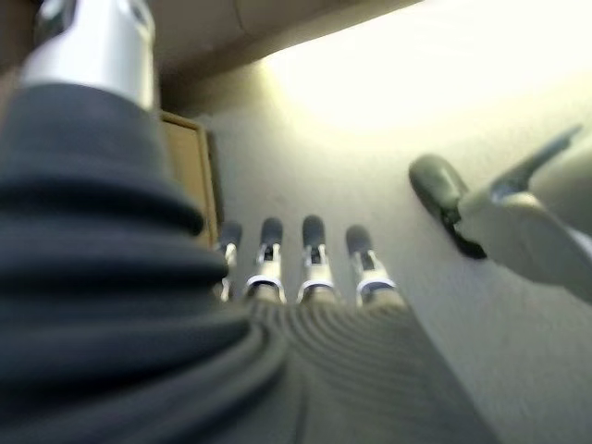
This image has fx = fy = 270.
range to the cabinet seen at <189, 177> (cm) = 48
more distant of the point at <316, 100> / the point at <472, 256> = point at <316, 100>
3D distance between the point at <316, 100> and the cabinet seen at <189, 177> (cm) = 26
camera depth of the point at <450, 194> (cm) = 39
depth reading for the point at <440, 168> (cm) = 41
